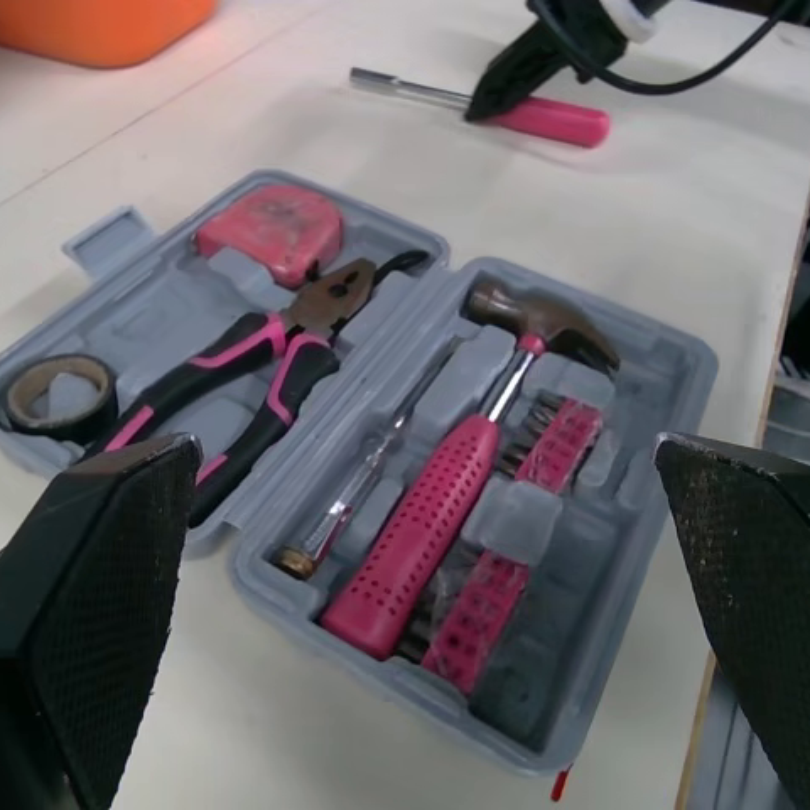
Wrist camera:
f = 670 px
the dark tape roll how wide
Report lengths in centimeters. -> 4.5 cm
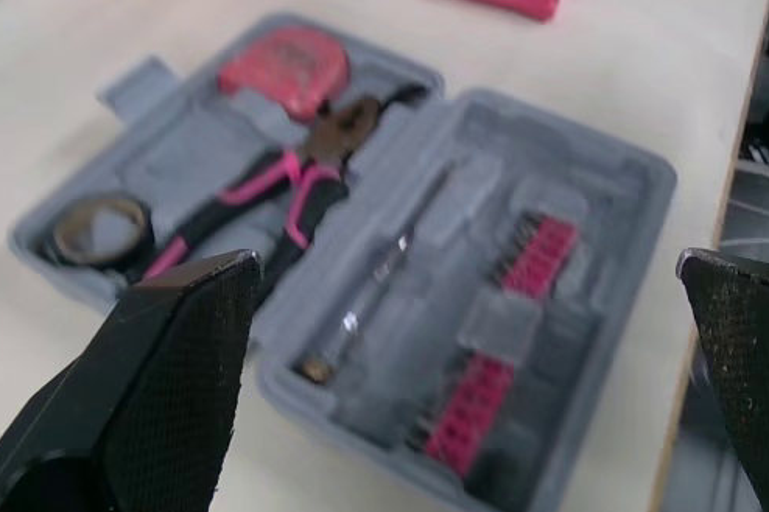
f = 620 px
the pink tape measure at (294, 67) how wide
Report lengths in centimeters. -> 6.0 cm
